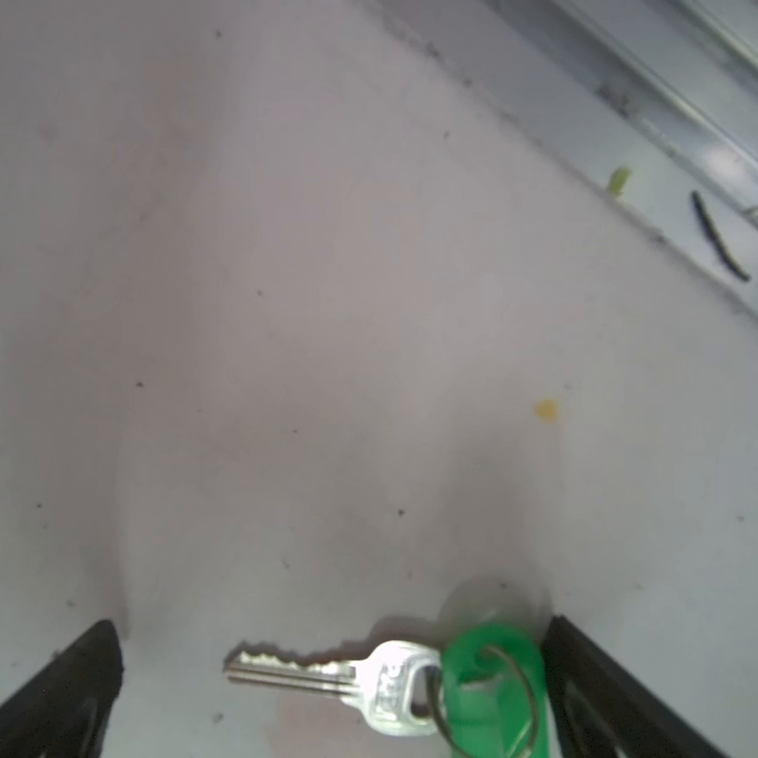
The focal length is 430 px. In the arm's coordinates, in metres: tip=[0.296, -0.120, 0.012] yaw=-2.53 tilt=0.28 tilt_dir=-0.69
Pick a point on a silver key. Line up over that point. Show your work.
Silver key: pixel (372, 685)
Where the gripper would land: (325, 626)
Offset right in the picture ≈ 0.010 m
Offset up in the picture ≈ -0.013 m
Picture right, in the arm's axes = (cos(yaw), sin(yaw)) = (cos(-2.53), sin(-2.53)) = (-0.819, -0.574)
Picture up, in the arm's axes = (-sin(yaw), cos(yaw)) = (0.574, -0.819)
Move = offset right × picture right + offset up × picture up = 0.010 × (-0.819, -0.574) + (-0.013) × (0.574, -0.819) = (-0.016, 0.005) m
New position = tip + move = (0.296, -0.120) + (-0.016, 0.005) = (0.280, -0.115) m
Length of the move = √((-0.016)² + 0.005²) = 0.017 m
Lined up before moving (within 0.02 m)? 0.017 < 0.02, so yes
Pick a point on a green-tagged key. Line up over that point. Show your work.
Green-tagged key: pixel (494, 690)
Where the gripper would land: (325, 626)
Offset right in the picture ≈ 0.039 m
Offset up in the picture ≈ -0.011 m
Picture right, in the arm's axes = (cos(yaw), sin(yaw)) = (cos(-2.53), sin(-2.53)) = (-0.819, -0.574)
Picture up, in the arm's axes = (-sin(yaw), cos(yaw)) = (0.574, -0.819)
Move = offset right × picture right + offset up × picture up = 0.039 × (-0.819, -0.574) + (-0.011) × (0.574, -0.819) = (-0.038, -0.013) m
New position = tip + move = (0.296, -0.120) + (-0.038, -0.013) = (0.258, -0.133) m
Length of the move = √((-0.038)² + (-0.013)²) = 0.040 m
Lined up before moving (within 0.02 m)? 0.040 ≥ 0.02, so no
